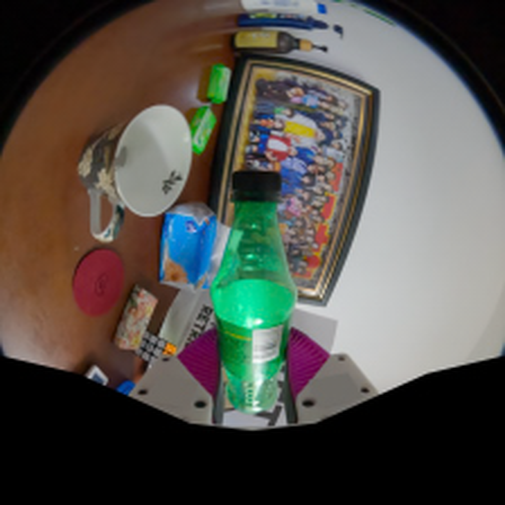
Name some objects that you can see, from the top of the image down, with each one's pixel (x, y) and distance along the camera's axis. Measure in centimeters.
1. small green box: [204, 122], 27.7 cm
2. framed group photo: [312, 125], 35.6 cm
3. floral ceramic mug: [143, 165], 16.6 cm
4. red round coaster: [98, 278], 18.5 cm
5. floral patterned box: [140, 305], 26.0 cm
6. rubik's cube: [152, 346], 28.6 cm

